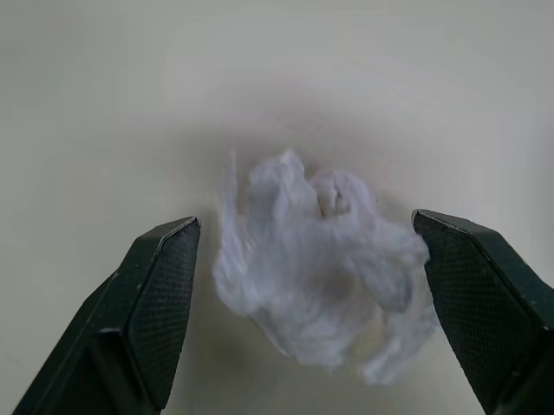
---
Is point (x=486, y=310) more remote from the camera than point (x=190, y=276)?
No

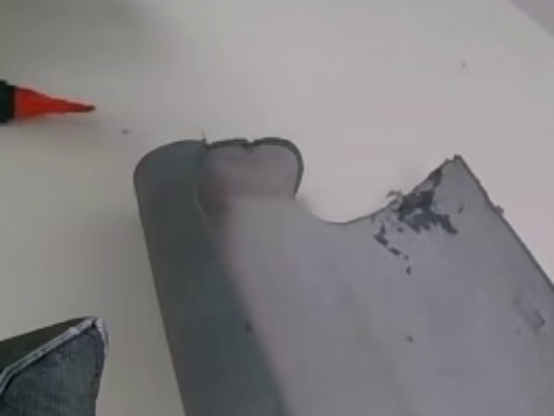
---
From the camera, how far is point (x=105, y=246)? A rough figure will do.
Approximately 253 mm

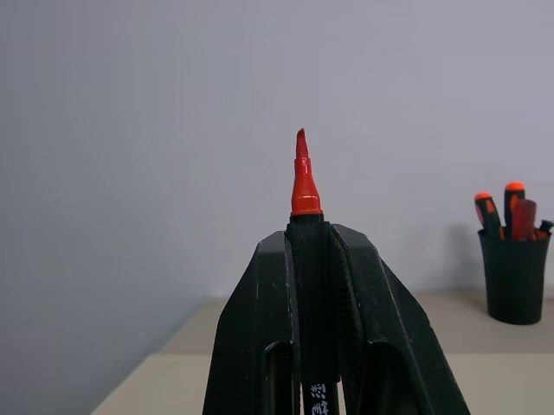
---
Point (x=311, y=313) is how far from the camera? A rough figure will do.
Approximately 90 mm

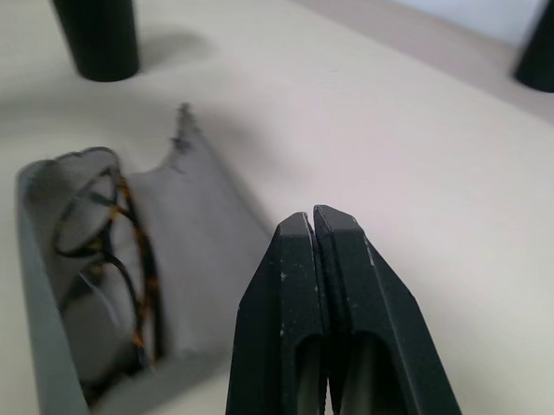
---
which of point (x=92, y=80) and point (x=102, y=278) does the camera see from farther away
Point (x=92, y=80)

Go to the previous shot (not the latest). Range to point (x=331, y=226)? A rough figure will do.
Approximately 98 mm

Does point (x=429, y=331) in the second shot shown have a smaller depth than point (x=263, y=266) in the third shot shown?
No

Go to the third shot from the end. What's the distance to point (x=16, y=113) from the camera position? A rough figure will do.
Approximately 288 mm

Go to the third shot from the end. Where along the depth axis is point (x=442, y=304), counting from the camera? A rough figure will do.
Approximately 272 mm

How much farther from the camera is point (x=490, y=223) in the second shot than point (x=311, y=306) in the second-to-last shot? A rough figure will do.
181 mm

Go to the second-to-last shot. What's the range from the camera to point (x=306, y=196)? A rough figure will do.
Approximately 99 mm

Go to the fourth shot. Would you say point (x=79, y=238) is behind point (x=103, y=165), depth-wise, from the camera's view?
No

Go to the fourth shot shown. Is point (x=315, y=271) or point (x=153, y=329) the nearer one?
Point (x=315, y=271)

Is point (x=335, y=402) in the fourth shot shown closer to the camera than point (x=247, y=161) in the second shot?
Yes

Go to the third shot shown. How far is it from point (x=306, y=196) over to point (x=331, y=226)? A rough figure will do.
Approximately 11 mm

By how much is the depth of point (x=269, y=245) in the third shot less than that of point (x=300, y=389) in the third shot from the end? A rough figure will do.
141 mm

